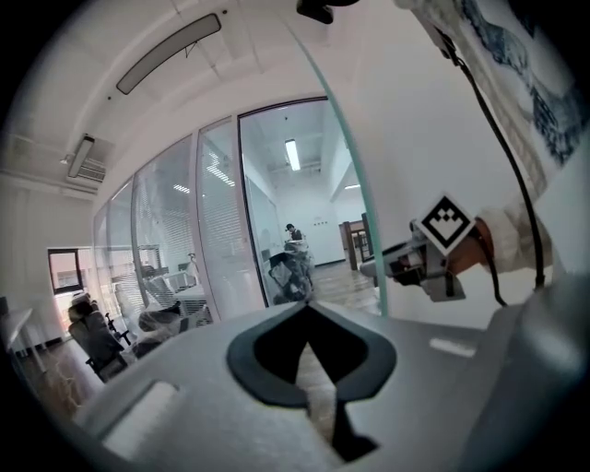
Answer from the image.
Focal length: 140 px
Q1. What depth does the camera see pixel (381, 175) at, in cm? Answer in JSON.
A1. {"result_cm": 80.9}

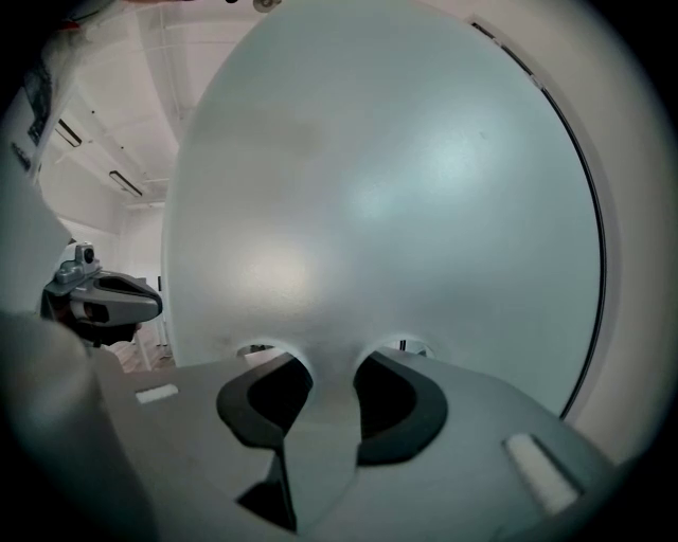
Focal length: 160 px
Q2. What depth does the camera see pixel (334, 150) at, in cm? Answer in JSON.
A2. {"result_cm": 9.9}

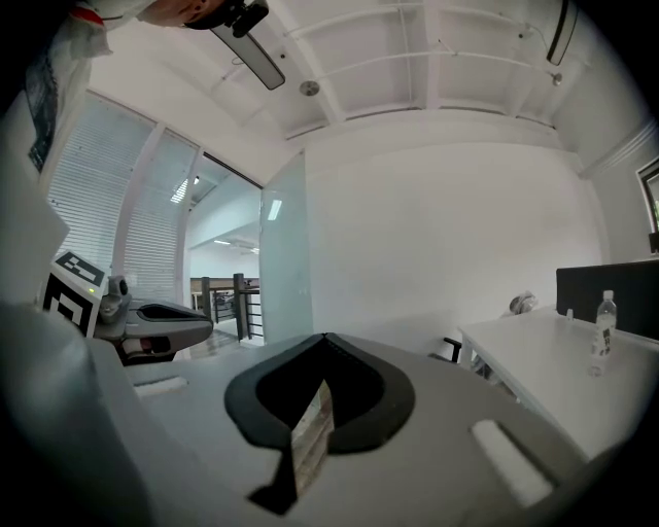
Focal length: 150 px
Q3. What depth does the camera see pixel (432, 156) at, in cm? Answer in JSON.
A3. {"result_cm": 129.0}

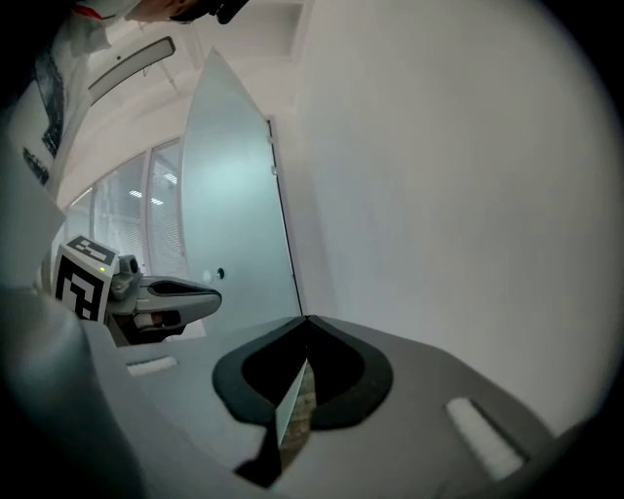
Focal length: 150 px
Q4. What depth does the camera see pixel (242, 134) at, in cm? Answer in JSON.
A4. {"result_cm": 69.0}

